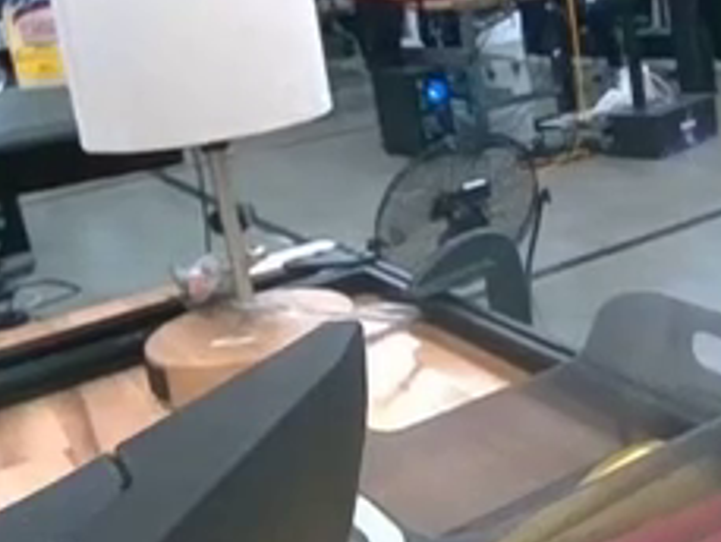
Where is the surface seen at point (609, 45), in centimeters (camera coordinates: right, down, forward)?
(116.0, -105.3, 462.3)

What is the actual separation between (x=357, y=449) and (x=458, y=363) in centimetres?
56.6

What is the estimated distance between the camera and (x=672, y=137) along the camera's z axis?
433.8cm

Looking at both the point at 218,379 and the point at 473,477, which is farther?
the point at 218,379

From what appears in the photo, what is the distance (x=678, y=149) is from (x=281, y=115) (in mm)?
4040

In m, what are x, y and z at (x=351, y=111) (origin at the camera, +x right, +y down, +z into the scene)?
(-0.033, -0.825, 5.348)

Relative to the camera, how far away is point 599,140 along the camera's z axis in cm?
443.7

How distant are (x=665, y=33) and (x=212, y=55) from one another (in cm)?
416.8

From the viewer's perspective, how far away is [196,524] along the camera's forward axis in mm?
70

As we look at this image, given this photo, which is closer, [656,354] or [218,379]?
[656,354]

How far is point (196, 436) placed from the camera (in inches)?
3.20

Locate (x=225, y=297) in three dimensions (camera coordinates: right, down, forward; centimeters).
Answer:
(-9.3, 1.8, 77.0)

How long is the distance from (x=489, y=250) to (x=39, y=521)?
0.715m

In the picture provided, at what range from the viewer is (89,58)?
0.647m

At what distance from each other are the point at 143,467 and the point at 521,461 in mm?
451

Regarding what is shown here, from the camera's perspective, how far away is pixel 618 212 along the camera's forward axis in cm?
367.3

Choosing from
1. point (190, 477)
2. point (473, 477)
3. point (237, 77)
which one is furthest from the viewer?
point (237, 77)

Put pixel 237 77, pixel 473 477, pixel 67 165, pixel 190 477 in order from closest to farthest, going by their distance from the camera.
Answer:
pixel 190 477 → pixel 473 477 → pixel 237 77 → pixel 67 165

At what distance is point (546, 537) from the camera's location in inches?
13.75

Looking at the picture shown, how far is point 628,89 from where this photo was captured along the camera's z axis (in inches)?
180.82

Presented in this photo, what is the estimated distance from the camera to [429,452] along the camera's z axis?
482 mm

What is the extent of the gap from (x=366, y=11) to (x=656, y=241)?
176.8 cm

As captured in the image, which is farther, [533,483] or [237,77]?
[237,77]
